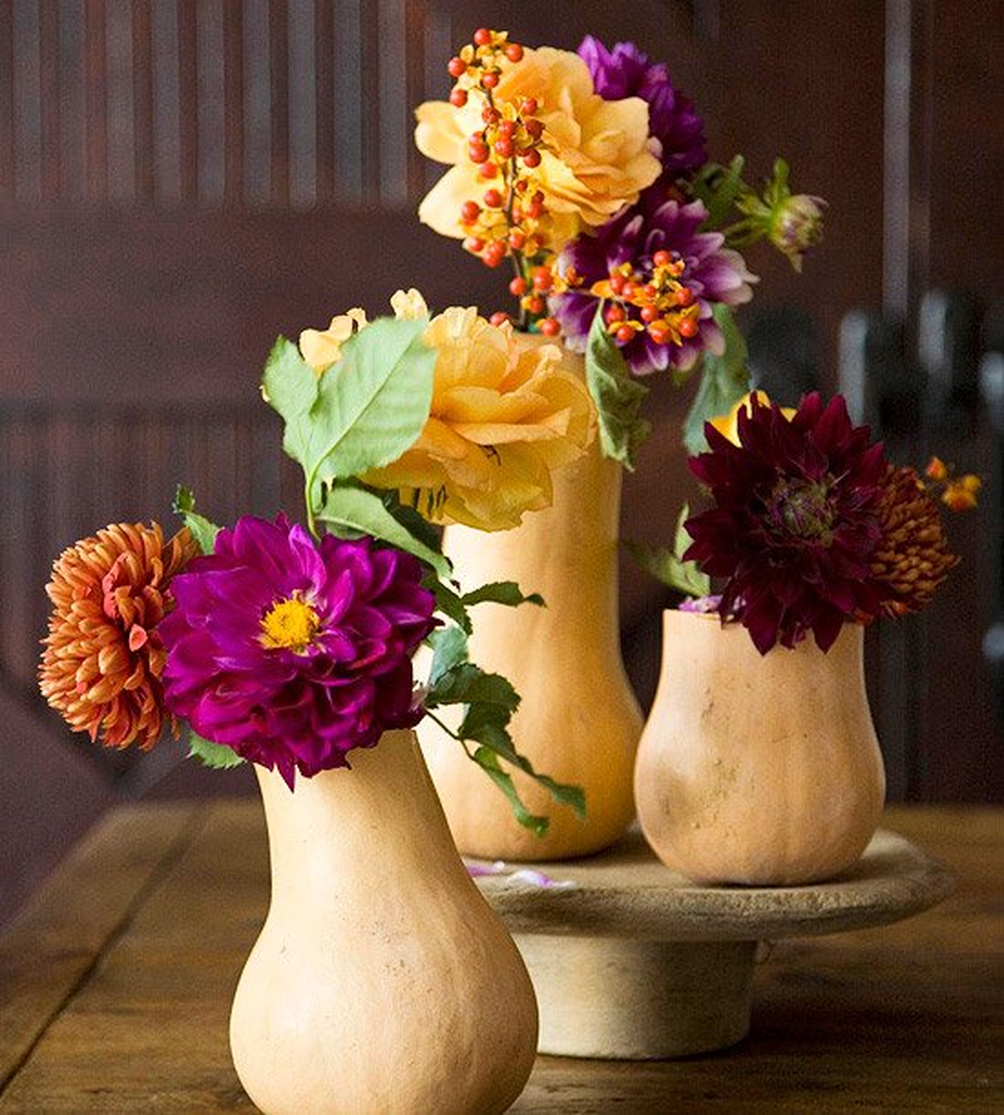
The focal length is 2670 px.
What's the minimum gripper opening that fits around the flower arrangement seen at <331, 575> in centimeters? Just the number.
20.1
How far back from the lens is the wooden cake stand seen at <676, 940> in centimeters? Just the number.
113.5
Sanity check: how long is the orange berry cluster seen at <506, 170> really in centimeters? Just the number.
13.2
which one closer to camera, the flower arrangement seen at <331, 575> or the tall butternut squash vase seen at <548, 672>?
flower arrangement
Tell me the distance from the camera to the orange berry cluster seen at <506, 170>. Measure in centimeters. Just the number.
113.6
